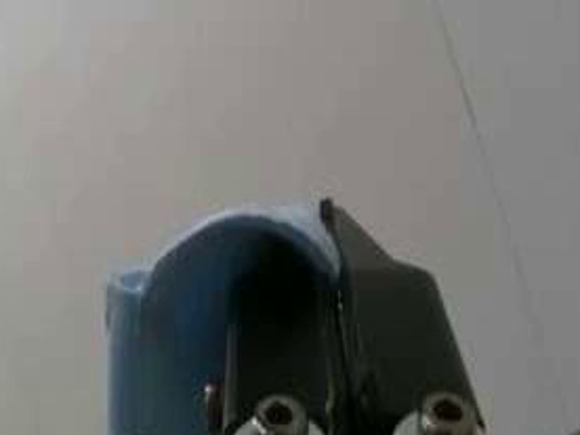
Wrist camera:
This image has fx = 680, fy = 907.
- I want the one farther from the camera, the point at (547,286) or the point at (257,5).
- The point at (257,5).
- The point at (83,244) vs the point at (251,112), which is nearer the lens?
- The point at (251,112).
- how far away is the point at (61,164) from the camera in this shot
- 1.166 m.
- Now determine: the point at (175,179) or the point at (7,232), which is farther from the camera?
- The point at (7,232).
